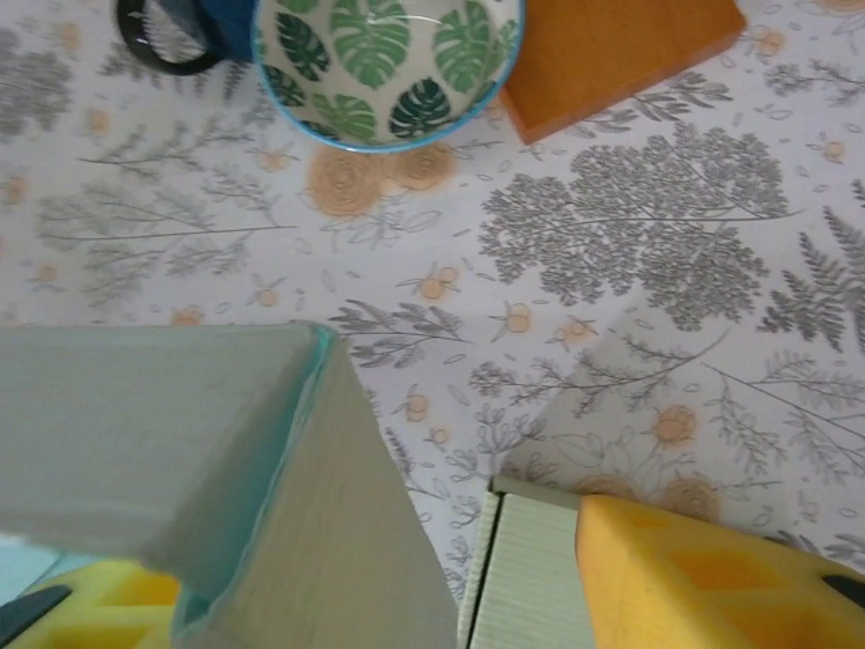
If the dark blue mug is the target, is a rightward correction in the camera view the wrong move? yes
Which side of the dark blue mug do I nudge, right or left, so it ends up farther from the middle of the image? right
